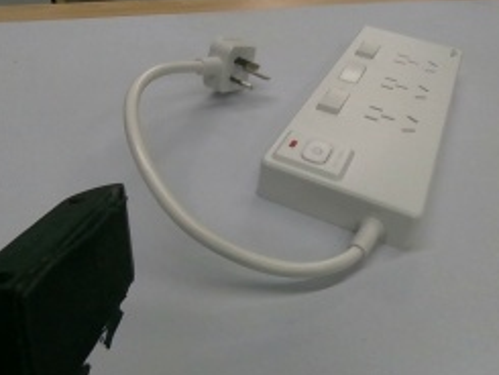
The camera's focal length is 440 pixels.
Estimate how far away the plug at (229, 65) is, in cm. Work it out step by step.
True size ≈ 3.6 cm
Opposite edges: (206, 65), (259, 65)
Size in the image = 259 - 206 = 53 px
Distance = focal length * true size / size in the image = 440 * 3.6 / 53 = 29.9 cm
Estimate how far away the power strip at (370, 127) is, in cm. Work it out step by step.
True size ≈ 8.3 cm
Opposite edges: (307, 104), (437, 151)
Size in the image = sqrt((437 - 307)^2 + (151 - 104)^2) = 138 px
Distance = focal length * true size / size in the image = 440 * 8.3 / 138 = 26.5 cm
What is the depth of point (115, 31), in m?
0.383
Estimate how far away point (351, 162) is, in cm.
23.9
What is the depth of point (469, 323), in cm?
19.9
